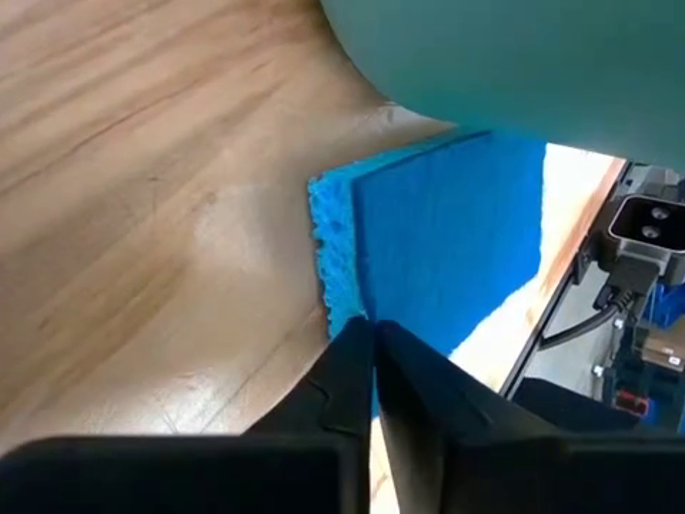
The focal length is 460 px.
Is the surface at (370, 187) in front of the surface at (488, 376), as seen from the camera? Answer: Yes.
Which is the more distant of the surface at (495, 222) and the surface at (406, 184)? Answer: surface at (495, 222)
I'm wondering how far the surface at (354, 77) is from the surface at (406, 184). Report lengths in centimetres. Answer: 2.7
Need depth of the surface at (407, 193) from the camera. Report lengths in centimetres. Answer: 10.5
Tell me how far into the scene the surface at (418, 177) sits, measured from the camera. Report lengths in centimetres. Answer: 10.7
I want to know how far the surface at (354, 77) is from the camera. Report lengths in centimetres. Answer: 10.4
